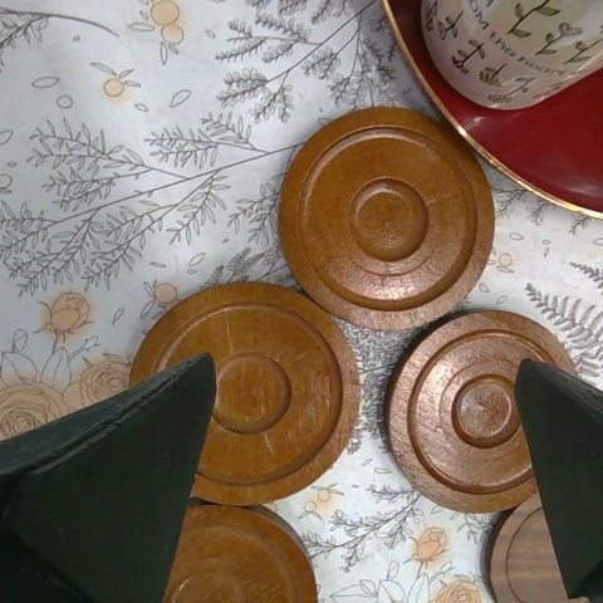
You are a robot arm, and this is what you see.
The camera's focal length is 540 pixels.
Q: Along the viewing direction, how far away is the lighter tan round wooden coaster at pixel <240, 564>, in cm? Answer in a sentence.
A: The lighter tan round wooden coaster at pixel <240, 564> sits 26.8 cm from the camera.
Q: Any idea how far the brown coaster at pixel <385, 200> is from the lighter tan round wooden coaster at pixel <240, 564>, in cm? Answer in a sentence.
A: The actual distance between the brown coaster at pixel <385, 200> and the lighter tan round wooden coaster at pixel <240, 564> is close to 19.6 cm.
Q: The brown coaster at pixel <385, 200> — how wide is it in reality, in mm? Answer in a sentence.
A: To fit around the brown coaster at pixel <385, 200>, the fingers should spread 107 mm.
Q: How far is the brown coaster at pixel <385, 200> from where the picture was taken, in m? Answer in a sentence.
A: The z-distance from the camera to the brown coaster at pixel <385, 200> is 0.271 m.
